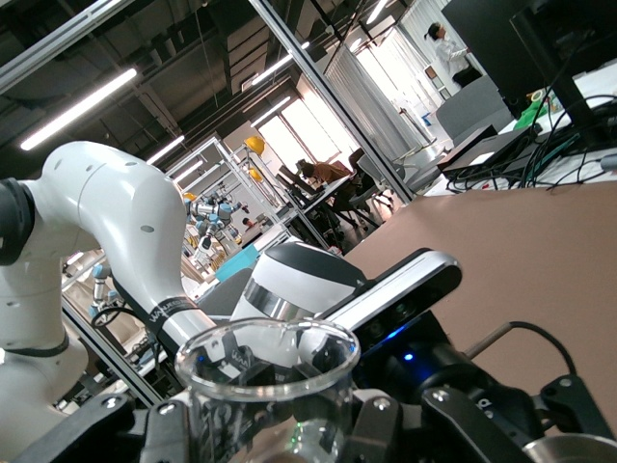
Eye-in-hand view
The camera sees the spot at pixel x=16, y=438 at a depth of 54.6 centimeters.
Comparing the spot at pixel x=52, y=431 and the spot at pixel x=357, y=366, the more distant object is the spot at pixel x=357, y=366.
In this image, the depth of the spot at pixel x=375, y=372 is roughly 21.6 centimeters.
